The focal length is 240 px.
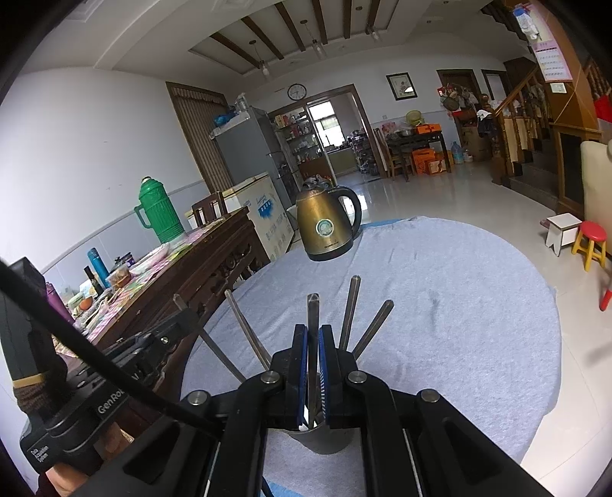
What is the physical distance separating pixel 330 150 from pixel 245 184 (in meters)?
3.266

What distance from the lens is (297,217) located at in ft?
2.339

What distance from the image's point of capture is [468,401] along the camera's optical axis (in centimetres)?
21.9

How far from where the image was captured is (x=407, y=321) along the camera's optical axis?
392 millimetres

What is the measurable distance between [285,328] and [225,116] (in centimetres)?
307.9

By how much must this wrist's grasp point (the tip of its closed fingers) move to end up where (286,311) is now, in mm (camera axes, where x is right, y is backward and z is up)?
(-57, -431, -64)

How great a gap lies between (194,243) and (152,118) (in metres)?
2.067

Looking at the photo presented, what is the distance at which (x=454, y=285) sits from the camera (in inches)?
16.25

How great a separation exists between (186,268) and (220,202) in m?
0.904

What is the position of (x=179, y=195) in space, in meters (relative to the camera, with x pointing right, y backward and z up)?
(-1.265, -1.948, 0.716)

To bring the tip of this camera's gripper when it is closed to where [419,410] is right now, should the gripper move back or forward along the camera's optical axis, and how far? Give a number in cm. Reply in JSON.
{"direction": "back", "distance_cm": 6.8}

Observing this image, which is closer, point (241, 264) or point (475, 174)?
point (241, 264)

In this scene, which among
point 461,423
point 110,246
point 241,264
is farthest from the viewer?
point 110,246

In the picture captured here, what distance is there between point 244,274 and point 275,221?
1559 millimetres

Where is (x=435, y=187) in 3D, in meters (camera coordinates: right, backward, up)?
(1.802, -2.868, 1.169)

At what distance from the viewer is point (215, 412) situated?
6.4 centimetres

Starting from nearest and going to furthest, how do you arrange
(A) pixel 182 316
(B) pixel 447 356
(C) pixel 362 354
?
(A) pixel 182 316 → (B) pixel 447 356 → (C) pixel 362 354

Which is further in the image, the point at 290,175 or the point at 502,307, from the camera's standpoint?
the point at 290,175

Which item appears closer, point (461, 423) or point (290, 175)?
point (461, 423)

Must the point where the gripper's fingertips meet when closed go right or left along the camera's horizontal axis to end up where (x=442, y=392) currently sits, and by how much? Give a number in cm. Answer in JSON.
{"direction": "right", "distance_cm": 18.0}

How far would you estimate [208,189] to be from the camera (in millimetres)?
2437

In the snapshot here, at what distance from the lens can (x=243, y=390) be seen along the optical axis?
0.070 m

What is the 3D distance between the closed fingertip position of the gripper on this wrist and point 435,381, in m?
0.257

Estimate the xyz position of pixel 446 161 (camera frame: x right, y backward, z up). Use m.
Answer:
(2.451, -3.359, 1.920)

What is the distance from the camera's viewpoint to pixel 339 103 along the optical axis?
3.834m

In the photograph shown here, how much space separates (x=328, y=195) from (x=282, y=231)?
1.977 meters

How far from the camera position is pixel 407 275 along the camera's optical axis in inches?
19.83
